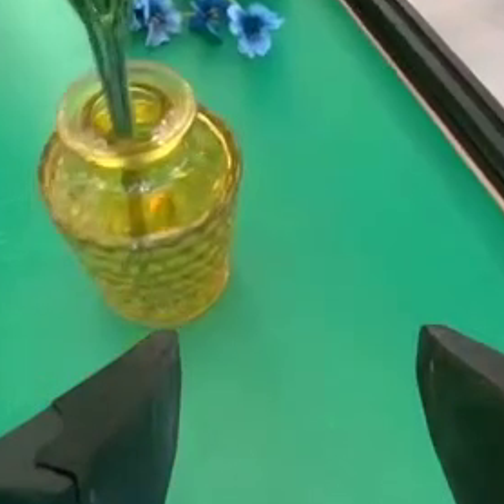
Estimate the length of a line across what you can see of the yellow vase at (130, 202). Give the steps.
Real size ≈ 6.7 cm
Edge pixels: (70, 242), (231, 137)
Apparent size = √((231 − 70)² + (242 − 137)²) = 192 px
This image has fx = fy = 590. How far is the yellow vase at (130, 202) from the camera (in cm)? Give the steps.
Distance from the camera = focal length × real size ÷ apparent size = 590 × 6.7 ÷ 192 = 20.6 cm
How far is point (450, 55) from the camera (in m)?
0.325
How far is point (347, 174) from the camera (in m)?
0.297
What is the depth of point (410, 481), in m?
0.216
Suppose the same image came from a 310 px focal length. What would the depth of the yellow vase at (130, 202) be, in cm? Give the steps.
Distance from the camera = focal length × real size ÷ apparent size = 310 × 6.7 ÷ 192 = 10.8 cm
